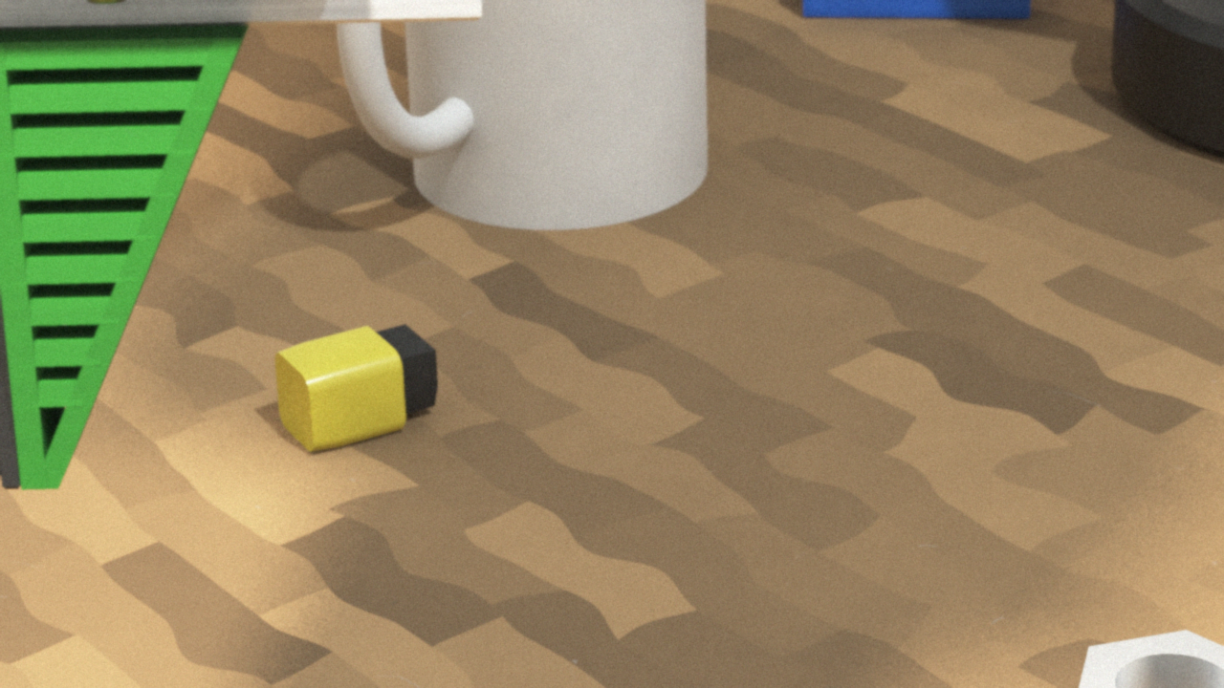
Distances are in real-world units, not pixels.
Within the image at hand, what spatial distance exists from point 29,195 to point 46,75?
0.044 feet

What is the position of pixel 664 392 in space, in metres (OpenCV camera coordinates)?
(0.011, 0.011, 0.660)

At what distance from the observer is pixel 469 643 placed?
570mm

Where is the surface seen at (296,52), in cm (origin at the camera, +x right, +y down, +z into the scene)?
(-8.9, -8.2, 85.0)

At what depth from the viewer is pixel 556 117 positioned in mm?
724

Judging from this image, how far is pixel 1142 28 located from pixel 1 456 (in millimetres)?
486

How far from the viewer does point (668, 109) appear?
2.416 feet

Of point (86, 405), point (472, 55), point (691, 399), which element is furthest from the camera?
point (472, 55)

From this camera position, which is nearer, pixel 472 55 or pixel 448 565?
pixel 448 565

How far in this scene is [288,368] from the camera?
0.64 metres

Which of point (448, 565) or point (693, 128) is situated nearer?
point (448, 565)

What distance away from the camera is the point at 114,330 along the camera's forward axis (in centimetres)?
33.5

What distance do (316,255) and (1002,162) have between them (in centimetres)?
17.6

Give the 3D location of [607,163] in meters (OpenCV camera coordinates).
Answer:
(-0.001, -0.044, 0.732)

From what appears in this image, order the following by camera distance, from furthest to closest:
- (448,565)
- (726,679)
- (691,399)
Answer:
(691,399), (448,565), (726,679)

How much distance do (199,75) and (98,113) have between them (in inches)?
0.53

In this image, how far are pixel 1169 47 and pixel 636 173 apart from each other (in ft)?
0.46

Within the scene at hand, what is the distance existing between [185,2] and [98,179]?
21mm

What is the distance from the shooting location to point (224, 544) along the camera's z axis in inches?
23.86

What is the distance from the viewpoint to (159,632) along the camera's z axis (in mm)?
577

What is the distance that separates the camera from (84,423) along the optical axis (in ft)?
1.11

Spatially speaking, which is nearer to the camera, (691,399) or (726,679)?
(726,679)

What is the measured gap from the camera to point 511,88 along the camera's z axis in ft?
2.37
